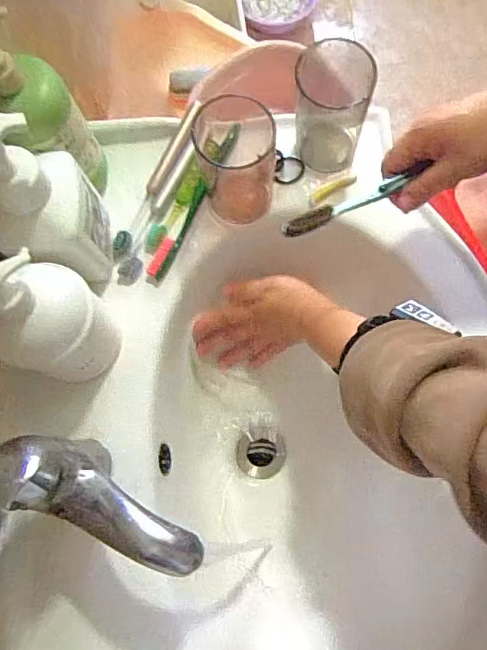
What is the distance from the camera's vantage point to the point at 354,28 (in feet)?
4.585

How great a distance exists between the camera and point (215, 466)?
0.542m

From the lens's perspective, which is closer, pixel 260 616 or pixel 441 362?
pixel 441 362

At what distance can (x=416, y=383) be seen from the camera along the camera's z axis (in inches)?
12.21

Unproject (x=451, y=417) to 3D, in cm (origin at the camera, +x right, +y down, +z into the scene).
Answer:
(12.4, 5.5, 28.0)

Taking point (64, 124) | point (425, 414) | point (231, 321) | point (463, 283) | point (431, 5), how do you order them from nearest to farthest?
point (425, 414) → point (64, 124) → point (463, 283) → point (231, 321) → point (431, 5)

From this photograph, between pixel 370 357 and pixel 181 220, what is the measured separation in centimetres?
23.6

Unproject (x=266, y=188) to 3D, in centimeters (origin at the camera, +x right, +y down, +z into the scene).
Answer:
(2.4, -13.3, 48.8)

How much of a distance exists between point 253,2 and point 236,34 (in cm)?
75.8

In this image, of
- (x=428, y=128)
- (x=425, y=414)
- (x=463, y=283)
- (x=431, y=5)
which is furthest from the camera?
(x=431, y=5)

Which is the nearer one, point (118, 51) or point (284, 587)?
point (284, 587)

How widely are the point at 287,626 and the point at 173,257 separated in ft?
1.211

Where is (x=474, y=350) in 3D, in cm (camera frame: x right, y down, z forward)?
(15.2, 1.7, 31.2)

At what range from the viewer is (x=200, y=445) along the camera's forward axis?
1.789 feet

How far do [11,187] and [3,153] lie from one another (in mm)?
22

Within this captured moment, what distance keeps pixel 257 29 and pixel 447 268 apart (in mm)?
1220

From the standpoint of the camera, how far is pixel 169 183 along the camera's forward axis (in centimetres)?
47.6

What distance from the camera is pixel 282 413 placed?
1.839 ft

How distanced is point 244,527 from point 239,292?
251 mm

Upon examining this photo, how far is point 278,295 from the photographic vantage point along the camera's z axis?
18.99 inches

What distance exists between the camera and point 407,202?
1.236 feet

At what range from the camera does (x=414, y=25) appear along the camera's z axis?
1387 millimetres
